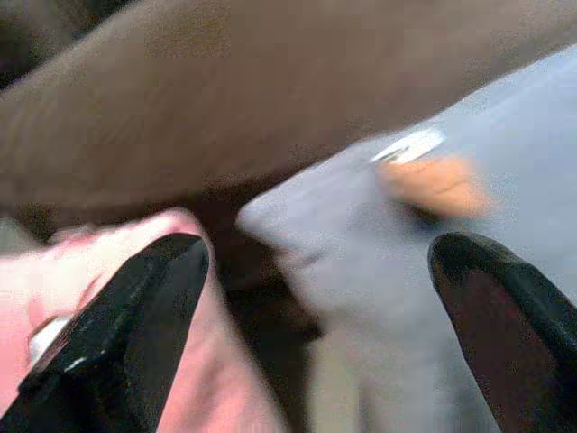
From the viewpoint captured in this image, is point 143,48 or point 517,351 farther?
point 143,48

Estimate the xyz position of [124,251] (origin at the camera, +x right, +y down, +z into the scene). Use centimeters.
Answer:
(-10.4, 2.2, 22.8)

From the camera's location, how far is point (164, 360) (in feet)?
0.24

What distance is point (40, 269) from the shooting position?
233 mm

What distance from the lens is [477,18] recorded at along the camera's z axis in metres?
0.25

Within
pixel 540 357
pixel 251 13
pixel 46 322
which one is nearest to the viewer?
pixel 540 357

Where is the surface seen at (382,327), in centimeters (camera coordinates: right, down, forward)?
(4.4, 5.3, 17.4)

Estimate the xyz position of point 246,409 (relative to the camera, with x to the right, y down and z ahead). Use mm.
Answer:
(-35, 154, 288)

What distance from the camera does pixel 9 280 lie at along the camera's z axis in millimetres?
236

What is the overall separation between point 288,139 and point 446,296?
0.16 metres

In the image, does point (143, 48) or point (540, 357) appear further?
point (143, 48)

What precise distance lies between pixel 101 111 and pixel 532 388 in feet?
0.94

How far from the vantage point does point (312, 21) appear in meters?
0.25

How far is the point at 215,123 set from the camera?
0.24m

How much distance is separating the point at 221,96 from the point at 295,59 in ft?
0.18

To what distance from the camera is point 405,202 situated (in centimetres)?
15.9

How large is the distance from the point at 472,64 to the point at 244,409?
0.30m

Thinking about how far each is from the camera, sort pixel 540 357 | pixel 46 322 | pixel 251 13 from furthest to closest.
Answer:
1. pixel 251 13
2. pixel 46 322
3. pixel 540 357

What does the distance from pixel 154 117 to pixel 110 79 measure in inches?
2.39

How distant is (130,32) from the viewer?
297mm

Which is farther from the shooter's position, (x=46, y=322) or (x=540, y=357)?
(x=46, y=322)

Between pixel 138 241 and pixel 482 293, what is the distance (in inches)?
8.11

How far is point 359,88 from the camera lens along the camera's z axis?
9.31 inches
